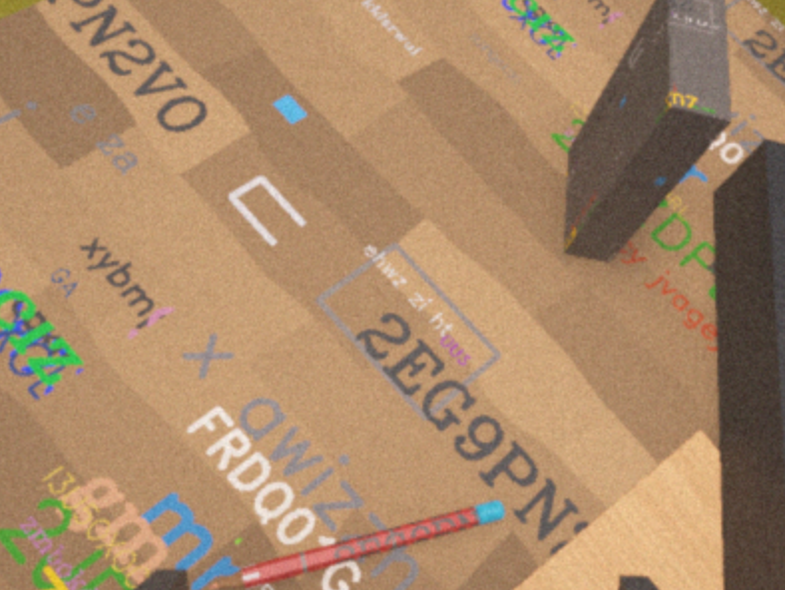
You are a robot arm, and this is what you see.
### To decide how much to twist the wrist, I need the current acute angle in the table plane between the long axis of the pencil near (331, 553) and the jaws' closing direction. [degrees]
17°.

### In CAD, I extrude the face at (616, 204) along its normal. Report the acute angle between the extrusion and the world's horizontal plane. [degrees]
0°.

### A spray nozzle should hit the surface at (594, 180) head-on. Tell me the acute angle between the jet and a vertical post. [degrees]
90°.

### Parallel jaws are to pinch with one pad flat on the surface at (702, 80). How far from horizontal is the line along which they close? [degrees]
90°.

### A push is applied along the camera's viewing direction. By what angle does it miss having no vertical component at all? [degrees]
63°.

